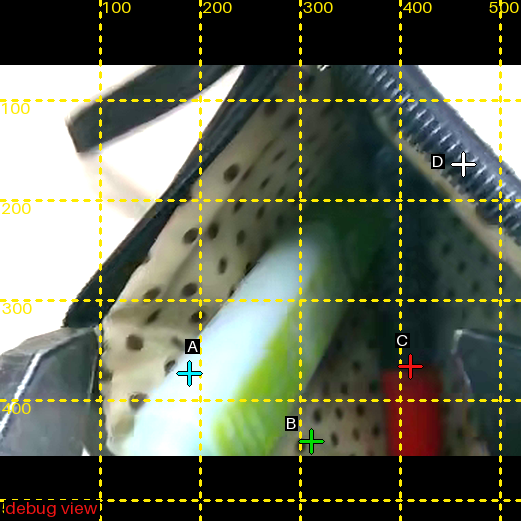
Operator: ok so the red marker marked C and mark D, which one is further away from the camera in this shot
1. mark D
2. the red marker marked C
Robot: 2.
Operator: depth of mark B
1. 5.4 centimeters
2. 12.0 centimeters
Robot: 2.
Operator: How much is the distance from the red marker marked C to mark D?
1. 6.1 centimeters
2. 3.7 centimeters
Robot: 1.
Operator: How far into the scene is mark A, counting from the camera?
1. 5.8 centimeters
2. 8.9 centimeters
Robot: 2.
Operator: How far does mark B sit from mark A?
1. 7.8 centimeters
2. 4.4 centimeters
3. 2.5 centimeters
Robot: 2.
